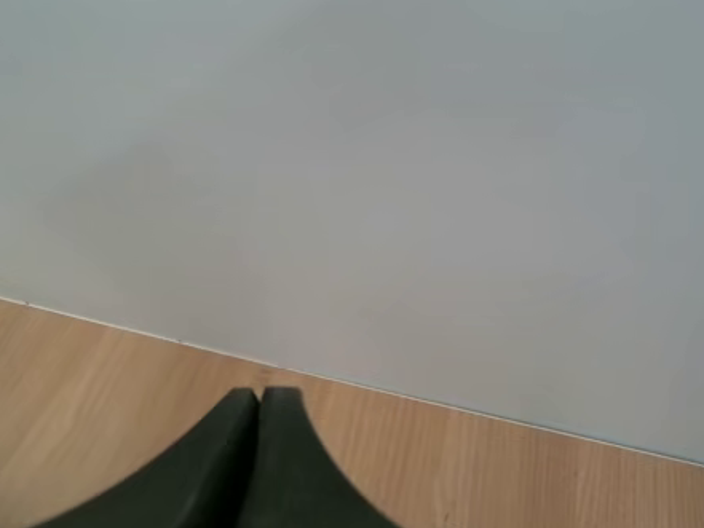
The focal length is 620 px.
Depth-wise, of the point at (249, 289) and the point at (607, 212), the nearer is the point at (607, 212).
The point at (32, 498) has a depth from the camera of 38.2 cm.
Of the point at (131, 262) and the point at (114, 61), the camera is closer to the point at (114, 61).
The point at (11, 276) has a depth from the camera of 46.8 cm.
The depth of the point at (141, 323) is 45.9 cm.
